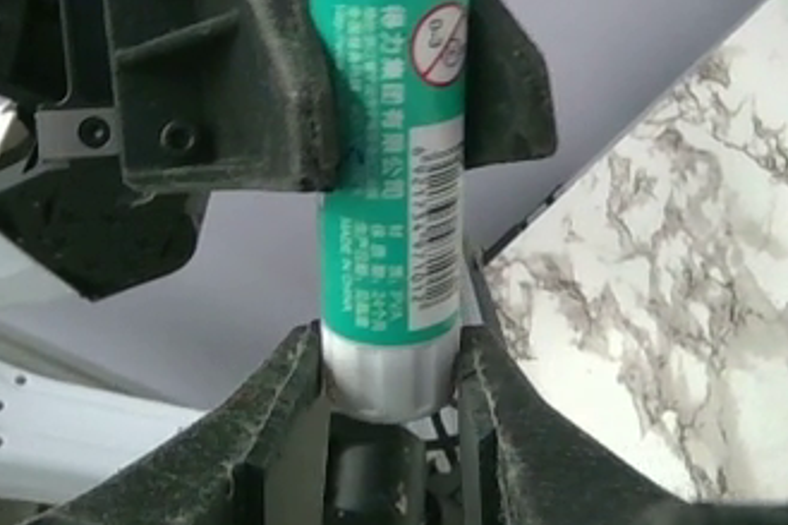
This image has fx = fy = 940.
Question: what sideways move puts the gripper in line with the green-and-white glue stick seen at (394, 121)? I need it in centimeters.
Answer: 0.2 centimeters to the right

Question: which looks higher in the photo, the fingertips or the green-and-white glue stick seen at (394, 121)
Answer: the green-and-white glue stick seen at (394, 121)

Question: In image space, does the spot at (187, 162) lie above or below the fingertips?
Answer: above

